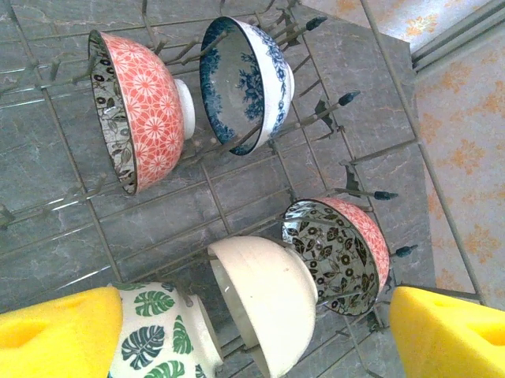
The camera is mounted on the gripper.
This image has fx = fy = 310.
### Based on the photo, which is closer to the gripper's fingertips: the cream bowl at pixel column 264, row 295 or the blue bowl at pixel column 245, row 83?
cream bowl

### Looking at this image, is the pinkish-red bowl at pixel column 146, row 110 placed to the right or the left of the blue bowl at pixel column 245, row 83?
left

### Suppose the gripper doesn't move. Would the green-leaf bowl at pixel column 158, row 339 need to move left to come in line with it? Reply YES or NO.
NO

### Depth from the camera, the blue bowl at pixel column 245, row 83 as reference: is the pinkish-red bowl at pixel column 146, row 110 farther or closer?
closer

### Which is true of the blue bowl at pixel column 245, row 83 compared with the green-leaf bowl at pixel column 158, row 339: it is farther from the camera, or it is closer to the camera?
farther

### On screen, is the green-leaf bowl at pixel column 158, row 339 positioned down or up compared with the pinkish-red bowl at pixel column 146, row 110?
down

